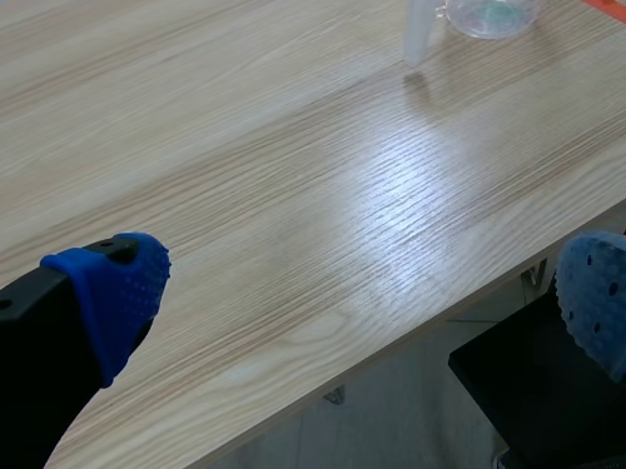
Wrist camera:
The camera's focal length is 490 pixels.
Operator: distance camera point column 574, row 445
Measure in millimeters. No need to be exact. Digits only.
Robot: 442
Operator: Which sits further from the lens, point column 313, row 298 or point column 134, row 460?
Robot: point column 313, row 298
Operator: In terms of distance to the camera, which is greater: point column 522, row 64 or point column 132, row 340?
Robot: point column 522, row 64
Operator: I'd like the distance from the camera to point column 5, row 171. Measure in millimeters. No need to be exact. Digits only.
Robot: 396
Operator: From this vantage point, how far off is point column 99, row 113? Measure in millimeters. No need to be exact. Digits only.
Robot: 424
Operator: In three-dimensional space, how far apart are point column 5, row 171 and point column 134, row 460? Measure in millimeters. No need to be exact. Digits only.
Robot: 268
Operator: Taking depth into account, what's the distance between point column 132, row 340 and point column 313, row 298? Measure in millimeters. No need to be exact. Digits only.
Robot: 195
